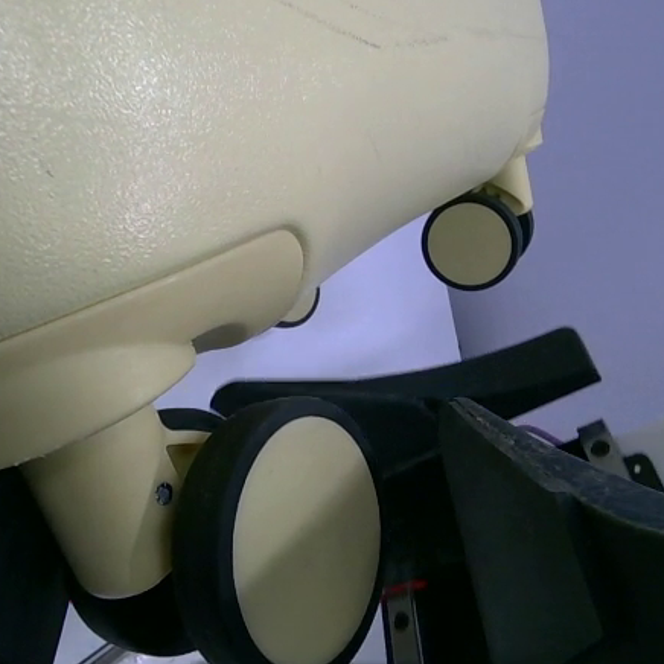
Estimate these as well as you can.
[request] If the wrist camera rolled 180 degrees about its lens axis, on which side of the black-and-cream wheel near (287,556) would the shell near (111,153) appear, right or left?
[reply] right
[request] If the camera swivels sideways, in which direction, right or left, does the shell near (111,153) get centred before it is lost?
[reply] left
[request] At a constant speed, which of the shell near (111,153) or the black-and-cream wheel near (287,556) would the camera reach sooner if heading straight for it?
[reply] the shell
